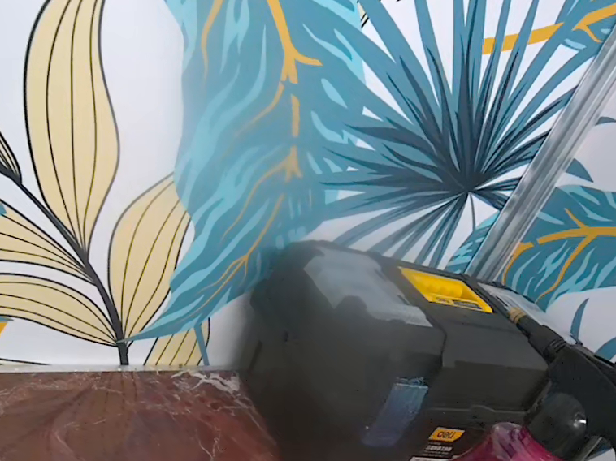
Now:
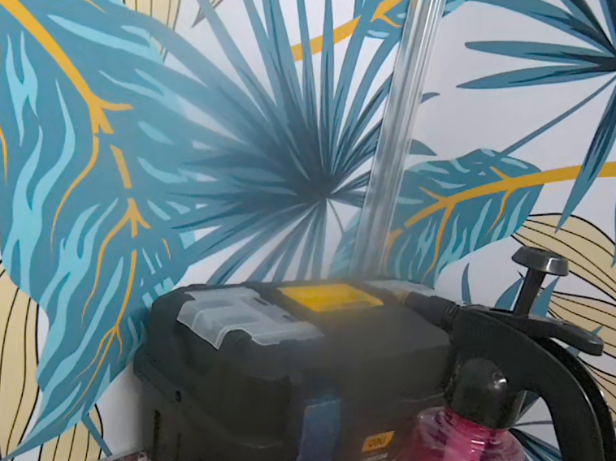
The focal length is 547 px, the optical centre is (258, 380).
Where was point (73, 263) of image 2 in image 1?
[229, 191]
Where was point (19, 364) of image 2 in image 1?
[161, 264]
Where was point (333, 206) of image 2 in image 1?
[473, 202]
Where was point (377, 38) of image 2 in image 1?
[572, 49]
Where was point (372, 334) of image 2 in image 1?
[474, 338]
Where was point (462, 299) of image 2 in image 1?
[570, 332]
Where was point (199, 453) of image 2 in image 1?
[288, 390]
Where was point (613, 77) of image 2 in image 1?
out of view
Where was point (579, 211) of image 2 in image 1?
out of view
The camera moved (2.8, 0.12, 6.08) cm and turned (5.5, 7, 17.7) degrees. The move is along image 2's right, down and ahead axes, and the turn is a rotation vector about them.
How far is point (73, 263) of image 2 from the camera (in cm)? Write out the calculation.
Same point in image 1: (229, 191)
Lens distortion: small, but non-square pixels can throw off triangulation
Estimated depth ~ 52.2 cm
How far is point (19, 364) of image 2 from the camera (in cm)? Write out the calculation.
Same point in image 1: (161, 264)
Lens distortion: small, but non-square pixels can throw off triangulation
Estimated depth ~ 52.0 cm
